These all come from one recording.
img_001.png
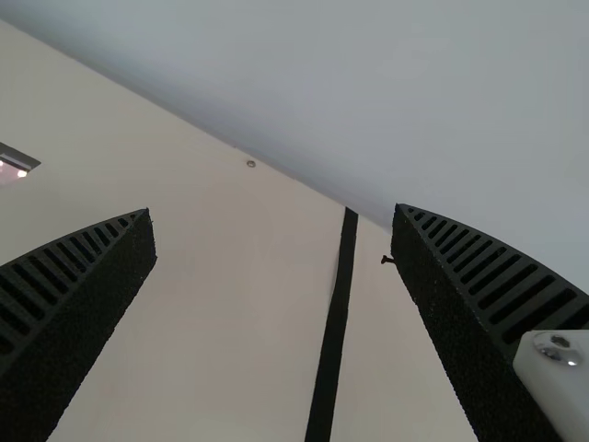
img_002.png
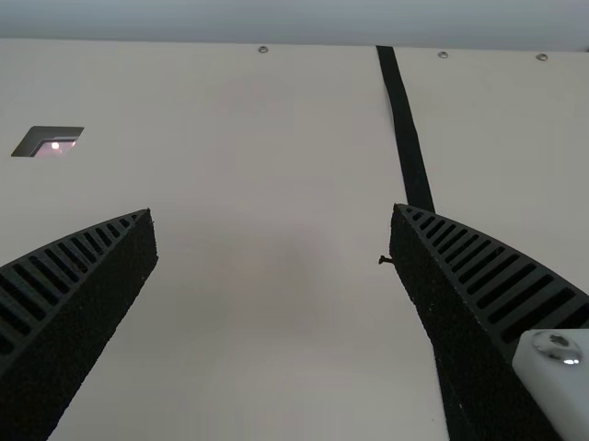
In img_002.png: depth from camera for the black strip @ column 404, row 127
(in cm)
41.2

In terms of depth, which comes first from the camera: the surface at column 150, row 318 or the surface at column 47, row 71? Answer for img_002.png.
surface at column 150, row 318

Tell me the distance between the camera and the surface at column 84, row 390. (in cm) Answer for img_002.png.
25.0

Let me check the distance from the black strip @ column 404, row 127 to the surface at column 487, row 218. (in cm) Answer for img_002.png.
14.0

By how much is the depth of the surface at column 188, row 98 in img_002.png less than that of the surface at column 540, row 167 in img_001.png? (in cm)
7.6

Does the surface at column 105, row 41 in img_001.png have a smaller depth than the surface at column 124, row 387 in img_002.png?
no

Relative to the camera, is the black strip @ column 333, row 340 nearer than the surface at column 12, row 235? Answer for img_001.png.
no

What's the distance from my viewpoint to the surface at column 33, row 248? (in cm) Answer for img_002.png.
31.7

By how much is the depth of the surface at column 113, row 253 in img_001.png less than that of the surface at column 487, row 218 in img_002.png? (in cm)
23.8

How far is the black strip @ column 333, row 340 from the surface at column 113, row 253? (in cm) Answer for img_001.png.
33.8

